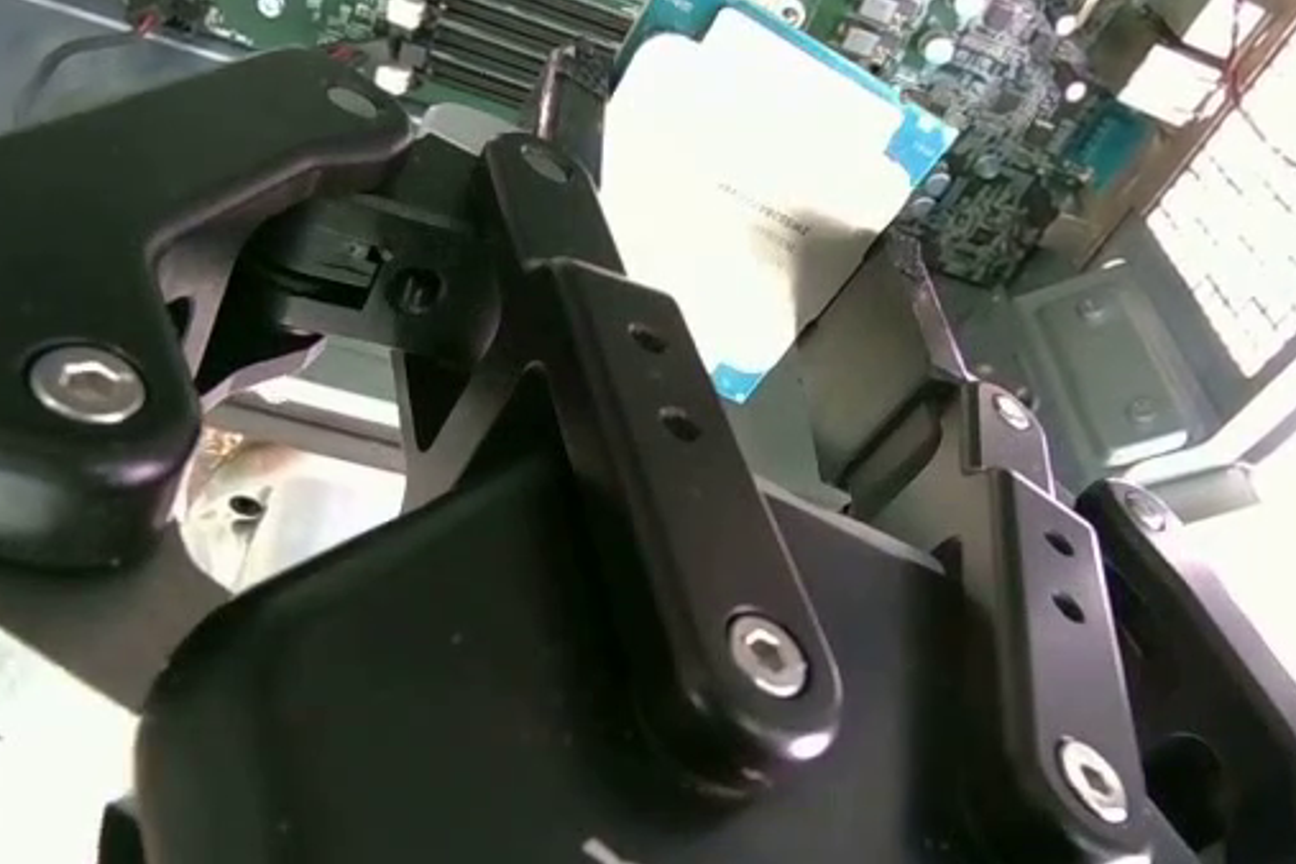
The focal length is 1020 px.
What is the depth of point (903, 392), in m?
0.123
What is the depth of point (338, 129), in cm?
9.3
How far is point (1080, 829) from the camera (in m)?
0.064
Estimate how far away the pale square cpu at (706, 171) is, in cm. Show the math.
True size ≈ 4.0 cm
Endpoints: (608, 104), (851, 270)
Apparent size = sqrt((851 - 608)^2 + (270 - 104)^2) = 294 px
Distance from the camera = focal length * true size / apparent size = 1020 * 4.0 / 294 = 13.9 cm
